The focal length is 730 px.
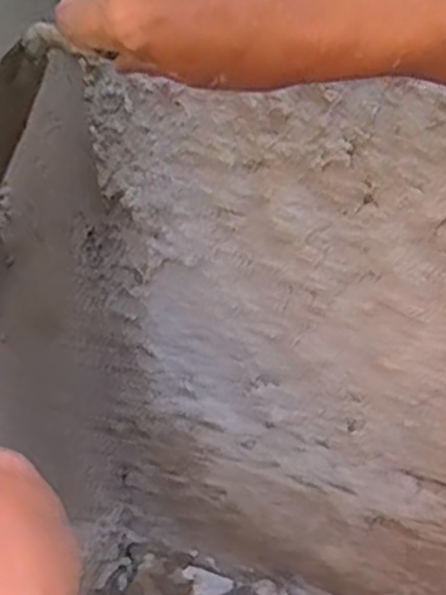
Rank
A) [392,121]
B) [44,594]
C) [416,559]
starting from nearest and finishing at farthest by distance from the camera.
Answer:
[44,594] → [392,121] → [416,559]

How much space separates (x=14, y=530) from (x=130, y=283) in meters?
0.327

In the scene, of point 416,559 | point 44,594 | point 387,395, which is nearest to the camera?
point 44,594

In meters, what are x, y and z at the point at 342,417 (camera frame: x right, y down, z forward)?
(0.108, 0.110, 0.647)

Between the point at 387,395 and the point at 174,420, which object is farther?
the point at 174,420

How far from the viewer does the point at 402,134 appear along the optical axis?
493 mm

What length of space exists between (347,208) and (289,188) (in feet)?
0.150

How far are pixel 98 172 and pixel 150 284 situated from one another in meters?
0.106

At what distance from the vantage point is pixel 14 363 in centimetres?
56.6

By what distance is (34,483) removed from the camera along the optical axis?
0.400 metres

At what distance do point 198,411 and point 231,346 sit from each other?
9.7 cm

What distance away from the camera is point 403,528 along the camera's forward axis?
2.234ft

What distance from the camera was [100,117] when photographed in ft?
1.889

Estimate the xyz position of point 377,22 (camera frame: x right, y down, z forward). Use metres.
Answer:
(0.067, -0.118, 0.318)

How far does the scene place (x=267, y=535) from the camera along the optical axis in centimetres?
76.1

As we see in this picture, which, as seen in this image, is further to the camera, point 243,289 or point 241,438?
point 241,438

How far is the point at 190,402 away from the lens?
2.334 feet

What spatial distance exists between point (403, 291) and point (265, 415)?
20.1 centimetres

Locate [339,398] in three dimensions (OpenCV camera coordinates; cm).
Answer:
(10.4, 9.1, 63.6)

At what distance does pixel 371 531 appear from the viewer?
699mm

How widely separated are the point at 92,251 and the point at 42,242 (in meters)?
0.075

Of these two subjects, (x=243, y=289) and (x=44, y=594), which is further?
(x=243, y=289)

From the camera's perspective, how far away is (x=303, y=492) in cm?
70.6
